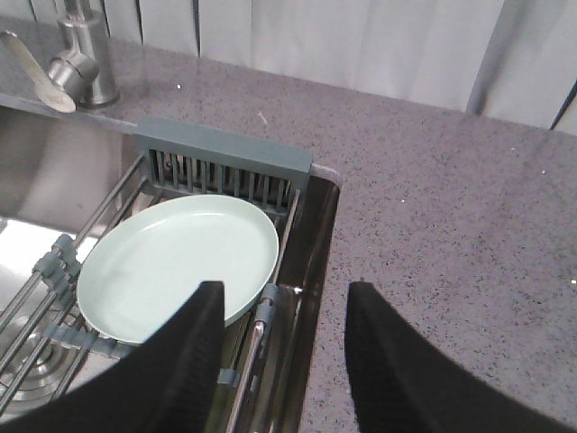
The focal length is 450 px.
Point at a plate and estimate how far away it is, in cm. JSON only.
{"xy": [147, 266], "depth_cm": 43.0}
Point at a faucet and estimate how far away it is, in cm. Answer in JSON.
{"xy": [78, 78], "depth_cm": 45.6}
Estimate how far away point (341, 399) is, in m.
0.30
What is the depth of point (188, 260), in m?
0.43
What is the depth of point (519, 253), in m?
0.41
